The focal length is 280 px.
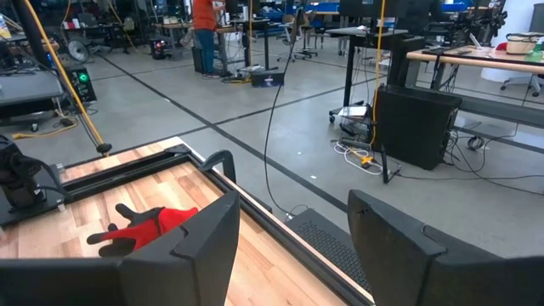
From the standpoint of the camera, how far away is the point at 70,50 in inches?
204.96

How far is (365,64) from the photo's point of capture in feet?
16.309

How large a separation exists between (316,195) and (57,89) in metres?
3.234

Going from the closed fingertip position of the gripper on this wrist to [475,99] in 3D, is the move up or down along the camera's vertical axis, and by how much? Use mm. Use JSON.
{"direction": "up", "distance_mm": 473}

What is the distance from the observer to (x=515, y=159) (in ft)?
7.824

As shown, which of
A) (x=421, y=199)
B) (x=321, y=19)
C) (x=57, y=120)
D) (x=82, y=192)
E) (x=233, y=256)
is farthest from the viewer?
(x=321, y=19)

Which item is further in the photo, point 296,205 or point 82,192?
point 296,205

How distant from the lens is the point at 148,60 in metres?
6.666

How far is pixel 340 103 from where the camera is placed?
3.836m

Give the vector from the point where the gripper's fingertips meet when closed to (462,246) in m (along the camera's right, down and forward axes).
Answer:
(0.034, 0.003, -0.046)

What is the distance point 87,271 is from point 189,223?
40 millimetres

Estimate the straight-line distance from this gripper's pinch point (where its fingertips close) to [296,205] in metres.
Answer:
1.901

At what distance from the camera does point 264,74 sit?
15.488 ft

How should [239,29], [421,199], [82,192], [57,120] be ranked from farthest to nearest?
1. [239,29]
2. [57,120]
3. [421,199]
4. [82,192]

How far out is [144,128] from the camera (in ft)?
10.730

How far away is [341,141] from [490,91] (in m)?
2.618

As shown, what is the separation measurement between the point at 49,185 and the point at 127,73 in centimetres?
592.0

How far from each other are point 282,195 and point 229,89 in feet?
9.820

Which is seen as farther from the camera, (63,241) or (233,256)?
(63,241)

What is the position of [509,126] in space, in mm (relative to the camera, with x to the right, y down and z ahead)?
(2179, -266, 2467)

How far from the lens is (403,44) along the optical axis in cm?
237.9

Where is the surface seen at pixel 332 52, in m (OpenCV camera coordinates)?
(1.578, -2.592, 6.877)

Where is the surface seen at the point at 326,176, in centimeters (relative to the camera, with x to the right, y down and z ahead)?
(47.1, 17.4, 227.6)

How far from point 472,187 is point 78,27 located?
7.624 meters

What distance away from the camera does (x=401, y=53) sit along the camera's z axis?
2.432 meters

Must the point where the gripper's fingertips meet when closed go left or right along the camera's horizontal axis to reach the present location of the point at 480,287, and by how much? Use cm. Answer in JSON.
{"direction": "right", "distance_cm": 2.6}

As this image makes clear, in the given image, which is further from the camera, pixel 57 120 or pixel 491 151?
pixel 57 120
